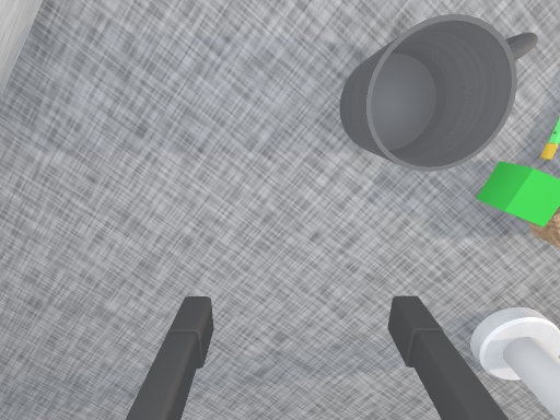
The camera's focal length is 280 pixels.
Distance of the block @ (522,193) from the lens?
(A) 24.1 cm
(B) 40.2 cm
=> A
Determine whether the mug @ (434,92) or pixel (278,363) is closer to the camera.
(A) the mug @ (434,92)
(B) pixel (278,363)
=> A
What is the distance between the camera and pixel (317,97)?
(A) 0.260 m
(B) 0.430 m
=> A
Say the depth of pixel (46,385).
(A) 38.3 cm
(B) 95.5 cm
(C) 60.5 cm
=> A
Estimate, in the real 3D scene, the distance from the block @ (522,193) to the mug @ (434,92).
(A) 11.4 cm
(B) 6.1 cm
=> A
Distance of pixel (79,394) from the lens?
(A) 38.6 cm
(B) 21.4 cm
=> A
